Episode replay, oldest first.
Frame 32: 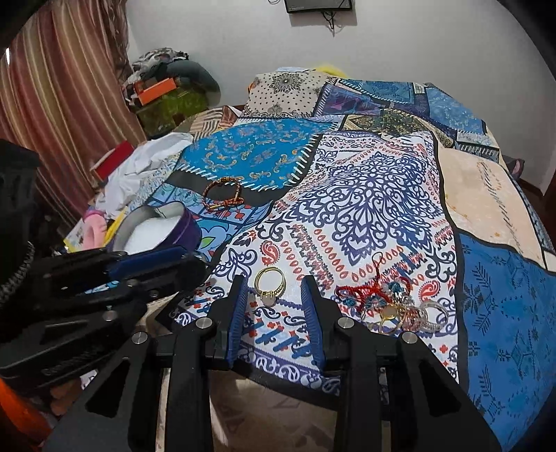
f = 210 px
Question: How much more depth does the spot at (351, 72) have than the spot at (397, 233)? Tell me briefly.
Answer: Roughly 0.906 meters.

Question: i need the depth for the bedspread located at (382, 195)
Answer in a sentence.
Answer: I'd say 0.145 meters.

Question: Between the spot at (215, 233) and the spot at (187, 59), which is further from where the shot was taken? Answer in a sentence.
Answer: The spot at (187, 59) is deeper.

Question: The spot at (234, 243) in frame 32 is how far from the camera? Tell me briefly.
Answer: Roughly 0.154 meters from the viewpoint.

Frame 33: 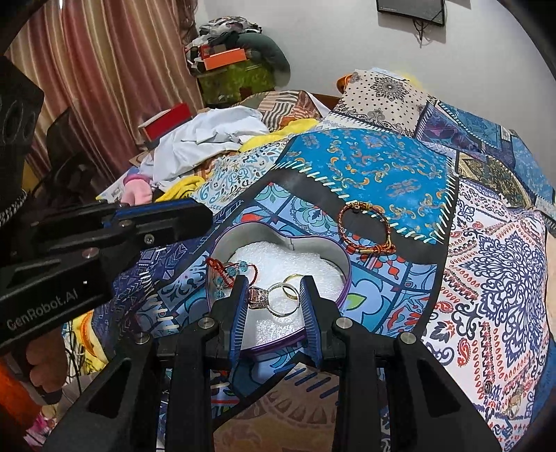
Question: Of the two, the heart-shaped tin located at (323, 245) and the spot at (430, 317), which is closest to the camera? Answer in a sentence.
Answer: It looks like the spot at (430, 317) is nearer.

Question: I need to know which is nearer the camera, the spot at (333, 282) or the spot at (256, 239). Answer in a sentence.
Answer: The spot at (333, 282) is the nearer one.

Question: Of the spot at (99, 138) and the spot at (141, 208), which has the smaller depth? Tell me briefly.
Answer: the spot at (141, 208)

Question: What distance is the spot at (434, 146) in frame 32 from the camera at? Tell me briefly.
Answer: Roughly 0.187 meters.

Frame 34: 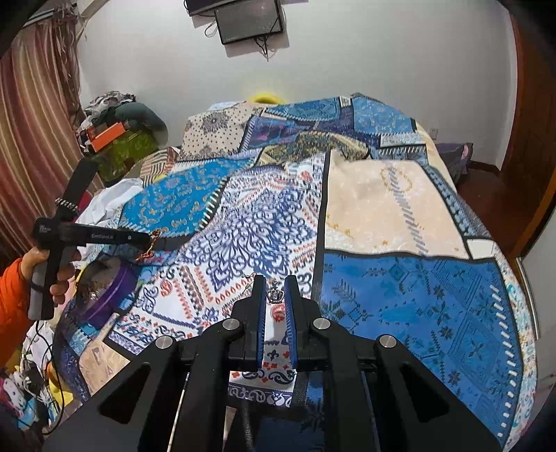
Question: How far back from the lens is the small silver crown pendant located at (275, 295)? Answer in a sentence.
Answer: I'd estimate 0.146 meters.

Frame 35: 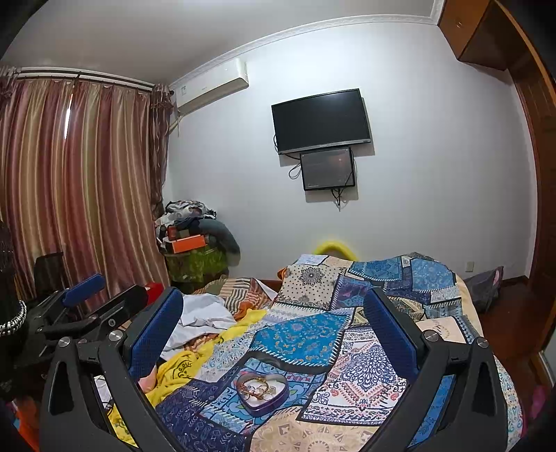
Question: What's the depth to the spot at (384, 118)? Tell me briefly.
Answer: About 1.303 meters.

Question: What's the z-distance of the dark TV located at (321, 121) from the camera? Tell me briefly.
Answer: Roughly 1.449 meters from the viewpoint.

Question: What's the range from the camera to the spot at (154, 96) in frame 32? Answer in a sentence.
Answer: It's about 1.131 meters away.

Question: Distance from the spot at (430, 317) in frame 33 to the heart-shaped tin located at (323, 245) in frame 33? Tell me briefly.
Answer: Best guess: 0.092 meters.

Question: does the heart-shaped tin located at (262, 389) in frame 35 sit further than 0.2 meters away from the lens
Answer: yes

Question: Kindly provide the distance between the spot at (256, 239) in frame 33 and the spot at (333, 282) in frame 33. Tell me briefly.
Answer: 0.070 meters

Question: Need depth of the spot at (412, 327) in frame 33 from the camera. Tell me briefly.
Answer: About 0.100 meters from the camera.

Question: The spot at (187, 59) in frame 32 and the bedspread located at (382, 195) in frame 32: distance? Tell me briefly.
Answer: Approximately 1.901 meters.

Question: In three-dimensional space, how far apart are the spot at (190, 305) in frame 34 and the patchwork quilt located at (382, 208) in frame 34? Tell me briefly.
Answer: Straight line: 0.227 meters.

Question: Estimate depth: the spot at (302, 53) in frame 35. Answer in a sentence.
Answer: Its depth is about 1.410 meters.

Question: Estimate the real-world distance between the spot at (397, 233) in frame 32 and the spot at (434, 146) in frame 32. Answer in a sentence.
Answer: I get 0.162 meters.

